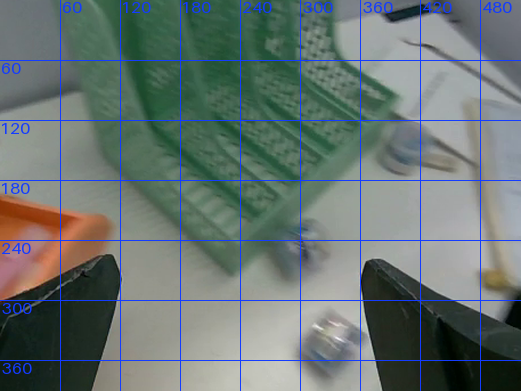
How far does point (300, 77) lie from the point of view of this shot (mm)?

726 millimeters

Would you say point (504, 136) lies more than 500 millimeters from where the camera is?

yes

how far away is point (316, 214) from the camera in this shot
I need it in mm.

603 millimeters

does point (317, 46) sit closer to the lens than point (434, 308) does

no

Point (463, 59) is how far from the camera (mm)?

808 millimeters

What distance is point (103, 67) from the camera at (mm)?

435 millimeters

